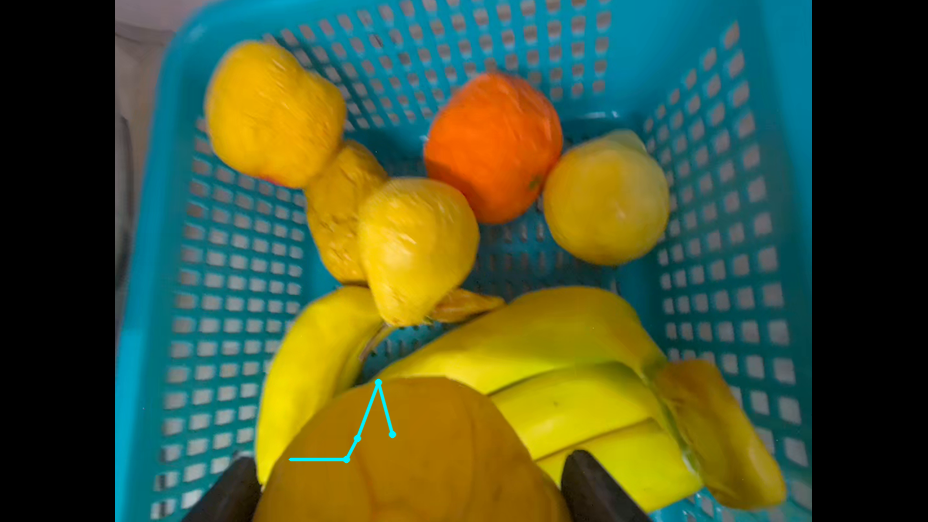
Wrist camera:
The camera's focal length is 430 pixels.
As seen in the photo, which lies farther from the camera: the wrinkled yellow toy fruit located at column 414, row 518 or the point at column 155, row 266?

point at column 155, row 266

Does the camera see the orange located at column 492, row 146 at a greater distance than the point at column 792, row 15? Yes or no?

Yes

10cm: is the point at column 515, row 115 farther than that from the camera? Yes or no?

Yes

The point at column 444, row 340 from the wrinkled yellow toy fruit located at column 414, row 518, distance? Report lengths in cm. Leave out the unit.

14.8

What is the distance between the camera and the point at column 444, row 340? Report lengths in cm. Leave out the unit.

22.2

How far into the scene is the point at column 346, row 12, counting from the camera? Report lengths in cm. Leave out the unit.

19.1

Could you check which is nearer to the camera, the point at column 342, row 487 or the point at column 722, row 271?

point at column 342, row 487

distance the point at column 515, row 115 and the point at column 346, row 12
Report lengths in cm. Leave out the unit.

9.1

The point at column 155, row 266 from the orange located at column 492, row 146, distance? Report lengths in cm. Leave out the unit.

16.1

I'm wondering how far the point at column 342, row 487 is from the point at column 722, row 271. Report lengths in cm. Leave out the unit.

15.5

